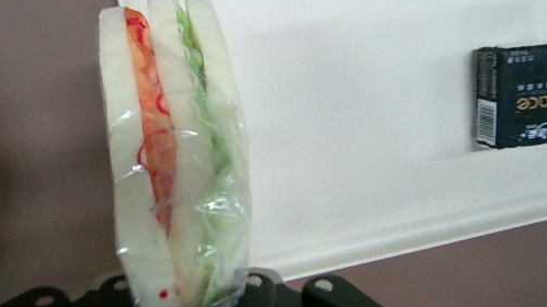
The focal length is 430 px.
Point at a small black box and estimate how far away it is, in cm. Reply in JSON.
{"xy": [520, 78], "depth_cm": 29.1}
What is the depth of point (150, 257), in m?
0.10
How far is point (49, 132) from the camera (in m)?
0.29
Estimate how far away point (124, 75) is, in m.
0.12
